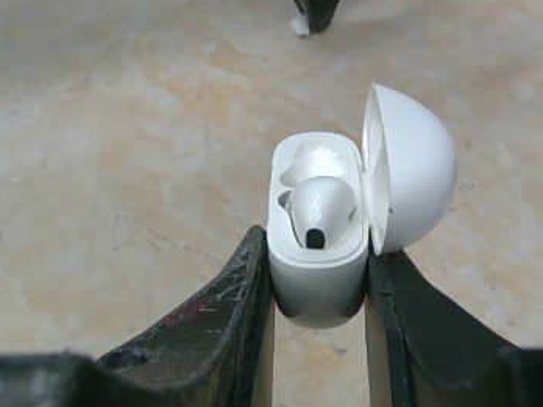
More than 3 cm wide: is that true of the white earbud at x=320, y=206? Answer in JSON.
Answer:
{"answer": false}
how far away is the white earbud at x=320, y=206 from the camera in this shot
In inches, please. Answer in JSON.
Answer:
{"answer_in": 4.7}
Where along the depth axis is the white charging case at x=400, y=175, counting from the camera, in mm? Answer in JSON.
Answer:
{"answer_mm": 115}
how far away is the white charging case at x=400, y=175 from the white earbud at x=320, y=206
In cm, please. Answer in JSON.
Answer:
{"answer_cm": 1.7}
